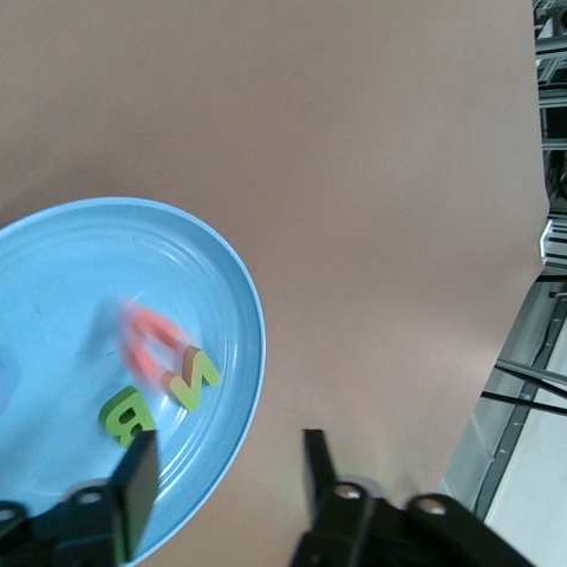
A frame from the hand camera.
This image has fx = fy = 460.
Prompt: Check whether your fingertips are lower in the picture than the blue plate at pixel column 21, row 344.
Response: Yes.

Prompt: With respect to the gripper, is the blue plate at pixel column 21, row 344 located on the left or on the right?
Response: Left, that's it.

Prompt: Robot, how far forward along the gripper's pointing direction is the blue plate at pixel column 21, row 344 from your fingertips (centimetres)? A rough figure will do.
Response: 5 centimetres more.

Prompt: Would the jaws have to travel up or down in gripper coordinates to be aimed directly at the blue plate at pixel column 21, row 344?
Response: It's up.

